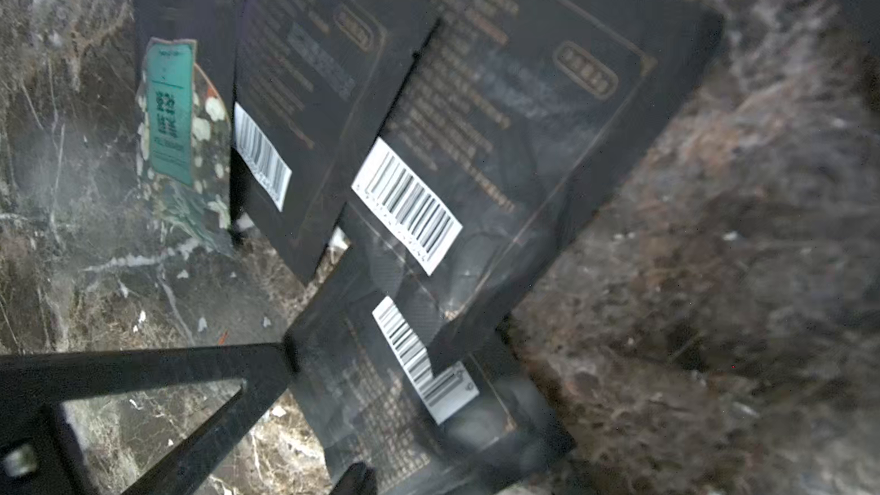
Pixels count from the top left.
| the barcode label at pixel 444,392 lateral offset (cm; positive means right) | -0.5 |
| fingertips to the barcode label at pixel 444,392 along approach axis (cm) | 1.7 |
| the barcode label at pixel 444,392 vertical misalignment, end effector frame (cm; count up as positive) | 1.0 |
